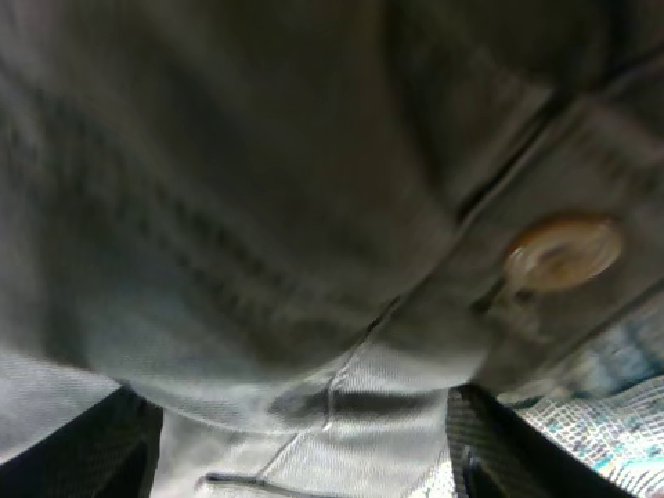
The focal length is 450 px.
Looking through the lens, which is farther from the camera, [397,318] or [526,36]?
[397,318]

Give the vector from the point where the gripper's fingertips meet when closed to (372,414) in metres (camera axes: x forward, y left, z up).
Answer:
(0.011, -0.015, -0.004)

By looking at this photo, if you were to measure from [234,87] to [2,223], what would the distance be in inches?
2.17

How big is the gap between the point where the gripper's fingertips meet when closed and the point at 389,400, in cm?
2.0

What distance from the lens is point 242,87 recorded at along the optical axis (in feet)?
0.219

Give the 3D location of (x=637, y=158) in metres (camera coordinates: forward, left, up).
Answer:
(0.071, -0.046, 0.014)

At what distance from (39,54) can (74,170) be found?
1.9 cm

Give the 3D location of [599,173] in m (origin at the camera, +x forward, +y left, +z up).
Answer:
(0.072, -0.042, 0.012)

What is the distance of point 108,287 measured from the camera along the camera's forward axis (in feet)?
0.294

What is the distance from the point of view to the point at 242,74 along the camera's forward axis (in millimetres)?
66

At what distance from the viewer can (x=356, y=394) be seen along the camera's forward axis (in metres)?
0.102

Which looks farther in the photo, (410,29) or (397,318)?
(397,318)

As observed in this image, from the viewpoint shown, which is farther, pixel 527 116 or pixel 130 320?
pixel 130 320

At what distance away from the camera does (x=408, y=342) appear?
0.308 ft

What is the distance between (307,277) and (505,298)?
3.7cm

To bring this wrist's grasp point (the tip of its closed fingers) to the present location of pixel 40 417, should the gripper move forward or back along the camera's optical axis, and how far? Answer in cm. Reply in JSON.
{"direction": "forward", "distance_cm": 1.9}

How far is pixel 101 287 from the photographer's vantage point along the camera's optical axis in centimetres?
9.0

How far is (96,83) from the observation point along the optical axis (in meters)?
0.068

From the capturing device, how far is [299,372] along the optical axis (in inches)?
3.88

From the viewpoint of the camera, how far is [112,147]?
7.3 centimetres

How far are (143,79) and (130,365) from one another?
0.066 metres

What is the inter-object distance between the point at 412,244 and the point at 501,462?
40 mm

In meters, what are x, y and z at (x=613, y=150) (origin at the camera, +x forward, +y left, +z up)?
(0.070, -0.043, 0.015)

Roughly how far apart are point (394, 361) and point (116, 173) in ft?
0.217

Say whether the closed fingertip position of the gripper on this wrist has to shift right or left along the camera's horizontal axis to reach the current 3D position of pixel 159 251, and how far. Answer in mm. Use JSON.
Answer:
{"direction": "left", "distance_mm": 27}
